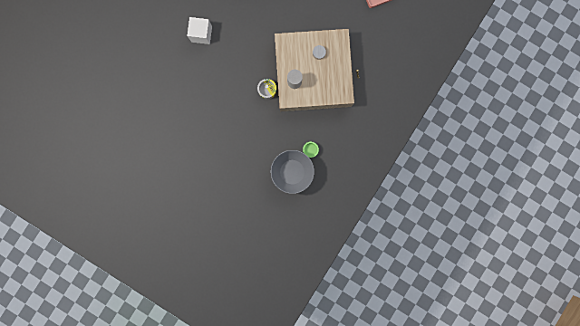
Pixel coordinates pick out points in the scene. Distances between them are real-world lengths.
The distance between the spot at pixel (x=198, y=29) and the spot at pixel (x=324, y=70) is 28.5 cm.
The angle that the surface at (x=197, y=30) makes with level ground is 0°.
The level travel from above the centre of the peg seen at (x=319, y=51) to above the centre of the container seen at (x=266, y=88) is 13.3 cm.
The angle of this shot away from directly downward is 2°.
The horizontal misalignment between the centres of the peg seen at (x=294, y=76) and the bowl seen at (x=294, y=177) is 19.2 cm.
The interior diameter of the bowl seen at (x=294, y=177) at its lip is 9.0 cm.
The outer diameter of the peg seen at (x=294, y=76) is 3.1 cm.
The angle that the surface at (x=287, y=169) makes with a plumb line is 90°.
